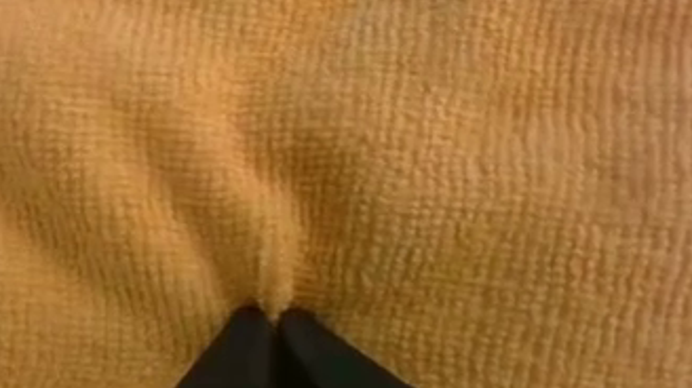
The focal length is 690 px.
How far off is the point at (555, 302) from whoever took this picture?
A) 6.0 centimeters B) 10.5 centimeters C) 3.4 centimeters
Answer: B) 10.5 centimeters
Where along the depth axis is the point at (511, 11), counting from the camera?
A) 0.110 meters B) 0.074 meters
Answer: A) 0.110 meters
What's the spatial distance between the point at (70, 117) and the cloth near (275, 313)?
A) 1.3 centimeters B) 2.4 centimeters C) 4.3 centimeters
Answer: C) 4.3 centimeters
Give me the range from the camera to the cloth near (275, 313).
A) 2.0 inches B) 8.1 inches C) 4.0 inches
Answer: C) 4.0 inches
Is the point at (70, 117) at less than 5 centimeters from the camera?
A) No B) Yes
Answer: A) No
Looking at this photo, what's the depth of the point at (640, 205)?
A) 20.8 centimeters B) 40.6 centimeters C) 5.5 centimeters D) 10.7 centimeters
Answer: D) 10.7 centimeters
